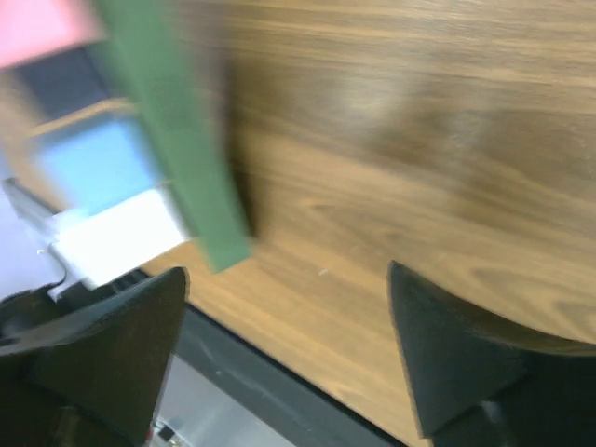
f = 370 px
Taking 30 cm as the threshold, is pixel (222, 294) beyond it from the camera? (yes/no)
yes
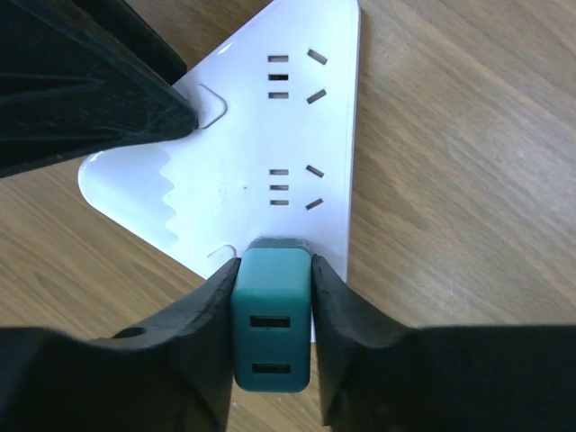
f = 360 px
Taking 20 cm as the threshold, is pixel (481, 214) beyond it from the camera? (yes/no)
no
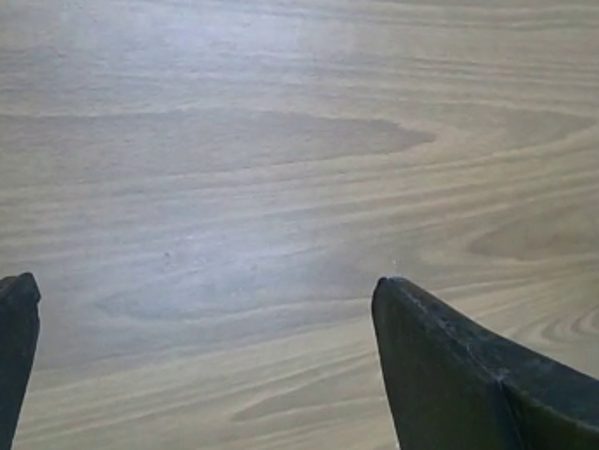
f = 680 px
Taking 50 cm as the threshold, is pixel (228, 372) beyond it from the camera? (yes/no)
no
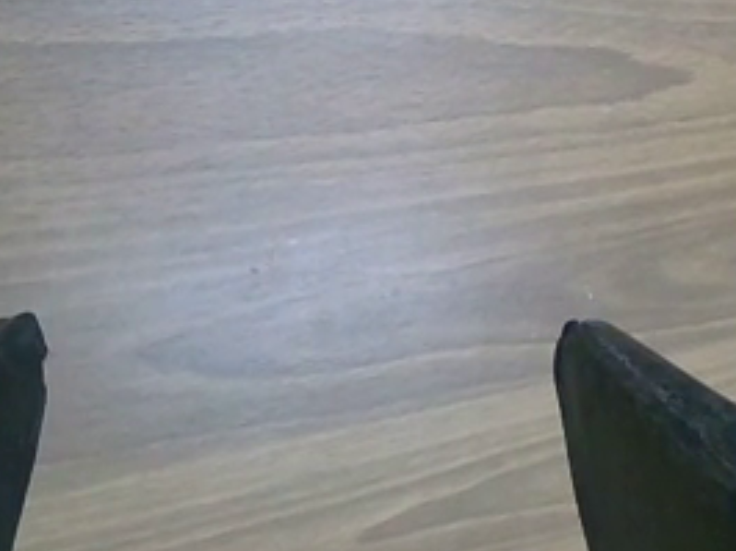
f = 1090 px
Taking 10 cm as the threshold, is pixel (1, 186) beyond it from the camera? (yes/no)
yes
